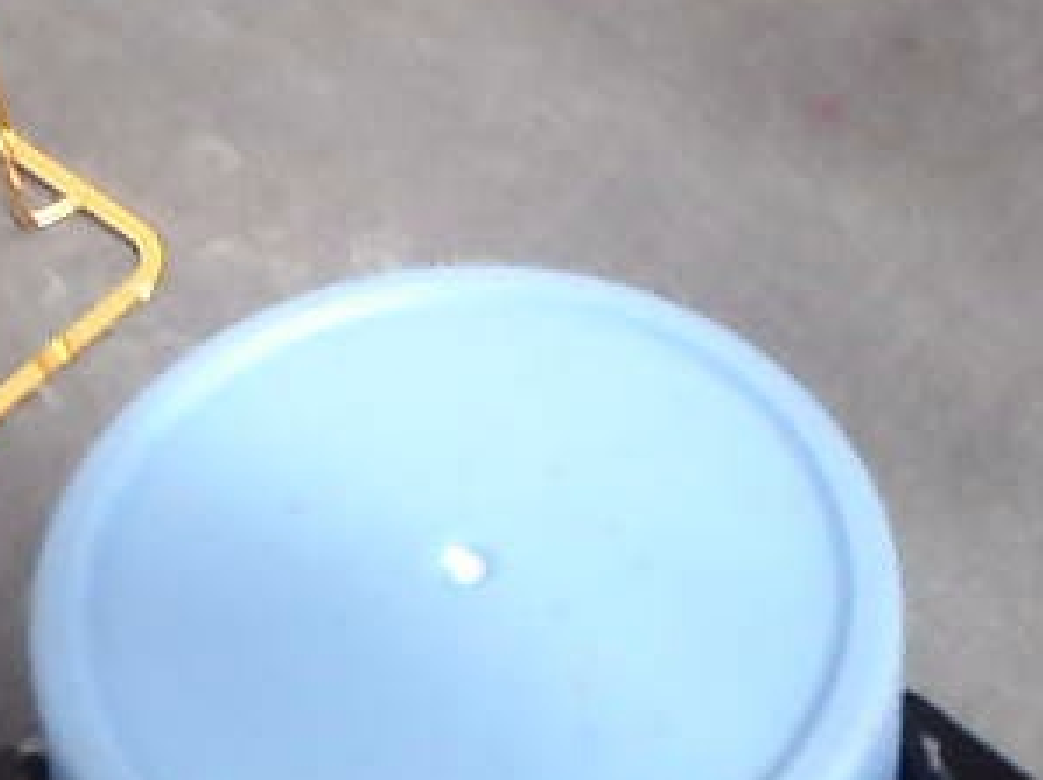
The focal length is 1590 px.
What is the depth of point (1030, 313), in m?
0.399
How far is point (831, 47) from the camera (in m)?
0.450
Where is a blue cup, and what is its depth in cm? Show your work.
Pixel: (470, 603)
Edge pixels: (50, 741), (897, 741)
Span in pixels = 897 − 50 = 847 px
Physical span ≈ 5.2 cm
Depth = focal length × physical span ÷ span in pixels = 1590 × 5.2 ÷ 847 = 9.8 cm
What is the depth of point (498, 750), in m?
0.093
